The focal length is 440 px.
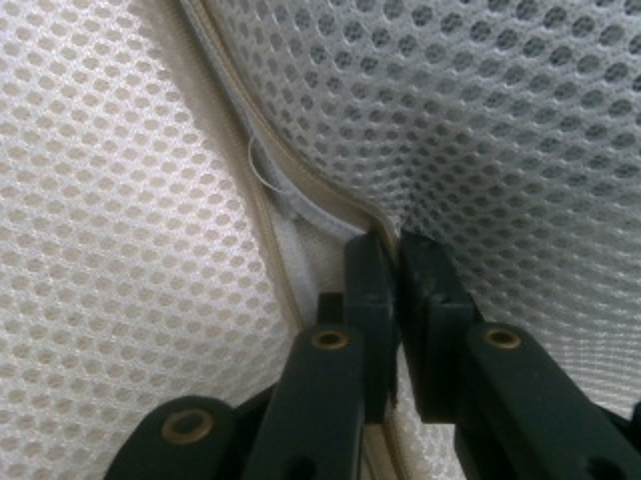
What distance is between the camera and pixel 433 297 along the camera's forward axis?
0.076 meters

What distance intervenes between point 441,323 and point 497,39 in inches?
1.88

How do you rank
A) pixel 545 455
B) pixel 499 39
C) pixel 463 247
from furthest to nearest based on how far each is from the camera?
pixel 463 247, pixel 499 39, pixel 545 455

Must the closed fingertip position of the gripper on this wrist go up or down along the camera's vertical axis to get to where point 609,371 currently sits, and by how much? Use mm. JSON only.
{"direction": "down", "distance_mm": 25}

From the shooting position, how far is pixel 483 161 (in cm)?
9.5

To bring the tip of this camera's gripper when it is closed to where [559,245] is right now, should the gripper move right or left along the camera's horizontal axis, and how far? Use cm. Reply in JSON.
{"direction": "right", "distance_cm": 4.1}

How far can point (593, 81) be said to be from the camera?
6.6 centimetres

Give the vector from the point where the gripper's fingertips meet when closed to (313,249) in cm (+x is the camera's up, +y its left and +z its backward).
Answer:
(0.4, 1.8, 0.0)

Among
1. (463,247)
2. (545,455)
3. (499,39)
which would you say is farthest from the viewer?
(463,247)

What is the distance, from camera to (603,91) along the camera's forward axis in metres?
0.066

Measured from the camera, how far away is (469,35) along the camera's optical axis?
0.069 meters

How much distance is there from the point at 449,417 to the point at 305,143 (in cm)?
6.1

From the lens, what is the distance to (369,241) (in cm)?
9.9

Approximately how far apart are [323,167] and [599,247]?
2.58 inches

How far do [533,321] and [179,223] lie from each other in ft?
0.274

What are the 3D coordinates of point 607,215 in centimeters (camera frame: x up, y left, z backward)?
(0.5, -6.3, -9.1)

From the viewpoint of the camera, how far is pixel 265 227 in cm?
10.8

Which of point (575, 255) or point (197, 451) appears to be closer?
point (197, 451)

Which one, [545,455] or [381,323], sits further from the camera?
[381,323]

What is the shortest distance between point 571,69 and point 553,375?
4.7 centimetres

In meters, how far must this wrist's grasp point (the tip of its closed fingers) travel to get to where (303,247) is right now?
0.021

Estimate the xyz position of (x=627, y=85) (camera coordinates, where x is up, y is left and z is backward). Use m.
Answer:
(0.024, -0.048, -0.065)

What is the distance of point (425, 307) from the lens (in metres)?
0.076

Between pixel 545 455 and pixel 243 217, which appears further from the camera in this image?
pixel 243 217

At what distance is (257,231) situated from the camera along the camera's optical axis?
0.355 feet

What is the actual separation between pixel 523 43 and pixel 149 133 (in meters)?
0.078

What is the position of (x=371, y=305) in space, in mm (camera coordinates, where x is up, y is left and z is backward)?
(-12, -9, -77)
